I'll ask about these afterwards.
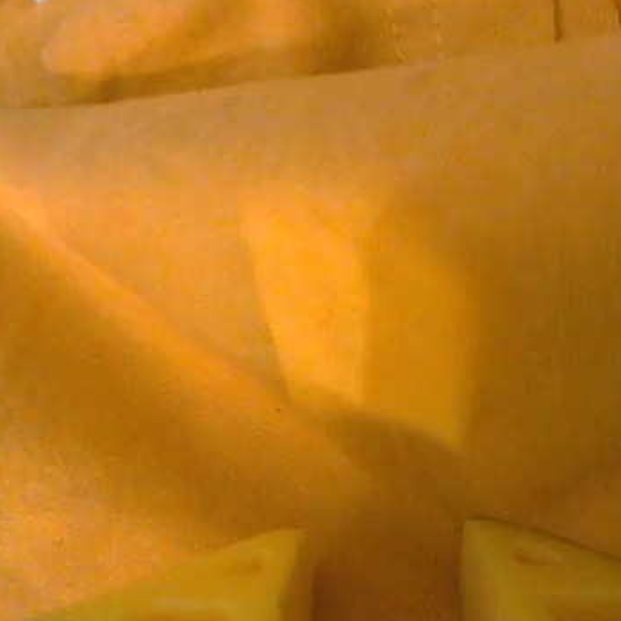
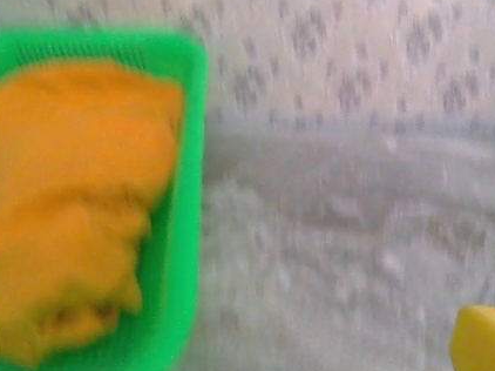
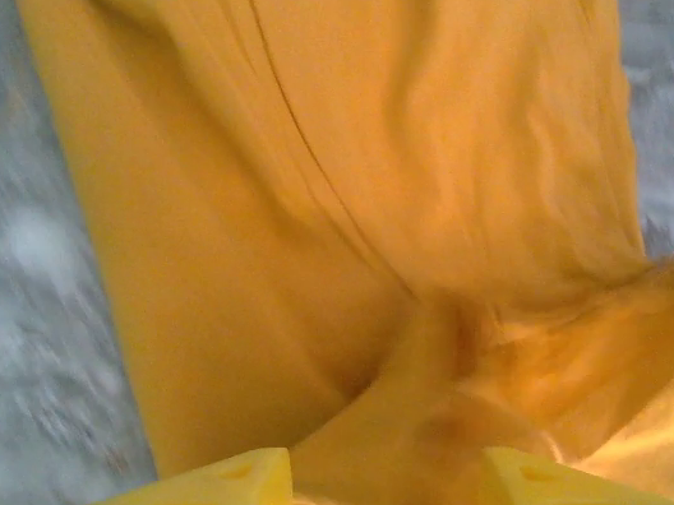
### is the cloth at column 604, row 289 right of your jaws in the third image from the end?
yep

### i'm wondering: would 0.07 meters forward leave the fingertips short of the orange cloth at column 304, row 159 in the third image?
yep

